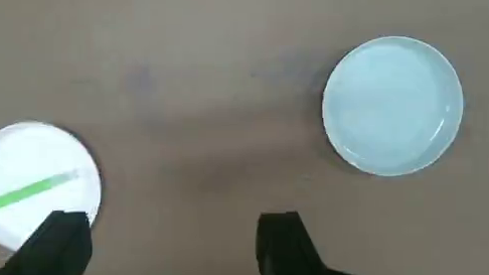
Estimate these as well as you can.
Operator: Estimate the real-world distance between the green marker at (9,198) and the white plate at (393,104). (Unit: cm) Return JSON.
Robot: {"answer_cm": 54.7}
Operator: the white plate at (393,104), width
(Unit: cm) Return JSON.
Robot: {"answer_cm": 18.4}
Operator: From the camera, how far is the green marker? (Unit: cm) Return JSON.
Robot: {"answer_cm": 54.4}
